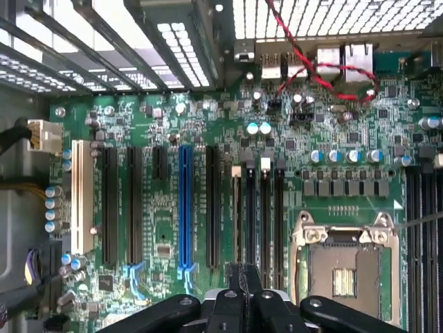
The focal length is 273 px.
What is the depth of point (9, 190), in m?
0.193
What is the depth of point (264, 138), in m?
0.206
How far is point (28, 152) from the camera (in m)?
0.209
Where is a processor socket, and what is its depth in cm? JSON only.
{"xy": [345, 273], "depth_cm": 19.7}
